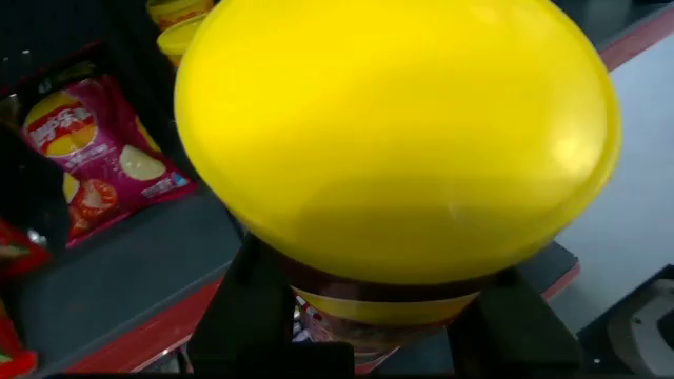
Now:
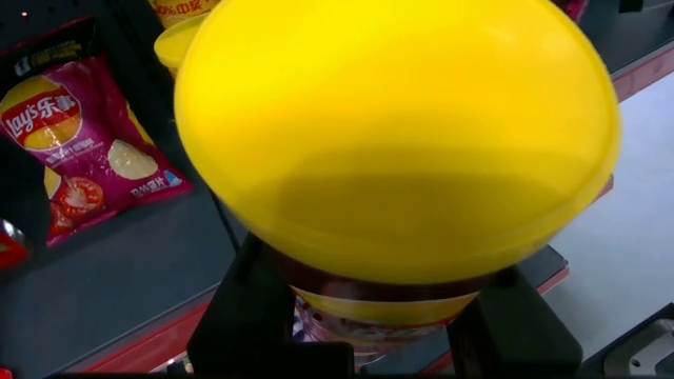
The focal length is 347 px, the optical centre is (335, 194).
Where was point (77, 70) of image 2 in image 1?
[92, 85]
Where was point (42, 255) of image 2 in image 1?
[62, 256]
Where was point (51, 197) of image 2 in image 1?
[69, 201]
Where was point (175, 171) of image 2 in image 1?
[181, 172]
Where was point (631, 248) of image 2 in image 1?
[641, 242]
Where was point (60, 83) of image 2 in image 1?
[77, 97]
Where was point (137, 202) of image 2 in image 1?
[147, 202]
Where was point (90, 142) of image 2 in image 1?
[104, 147]
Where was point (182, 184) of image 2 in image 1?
[188, 184]
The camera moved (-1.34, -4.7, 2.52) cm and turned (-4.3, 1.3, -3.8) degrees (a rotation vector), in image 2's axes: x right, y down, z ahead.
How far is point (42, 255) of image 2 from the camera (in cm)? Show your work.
In image 1: (62, 256)
Lens distortion: small
Corrected for the turn = (62, 256) rotated by (4.3, -1.3, 3.8) degrees = (49, 212)
Shift in y = 212 - 255 = -43 px
Pixels from centre = 212 - 194 = 18 px
Depth = (focal length * move down - pixels from centre * move ahead) / shift = (347 * (-4.7) - 18 * 2.52) / (-43) = (-1630.9 - 45.36) / (-43) = -1676.26 / (-43) = 39.0 cm
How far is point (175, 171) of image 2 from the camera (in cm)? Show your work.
In image 1: (181, 172)
Lens distortion: small
Corrected for the turn = (181, 172) rotated by (4.3, -1.3, 3.8) degrees = (173, 135)
Shift in y = 135 - 171 = -36 px
Pixels from centre = 135 - 194 = -59 px
Depth = (focal length * move down - pixels from centre * move ahead) / shift = (347 * (-4.7) - (-59) * 2.52) / (-36) = (-1630.9 - (-148.68)) / (-36) = -1482.22 / (-36) = 41.2 cm
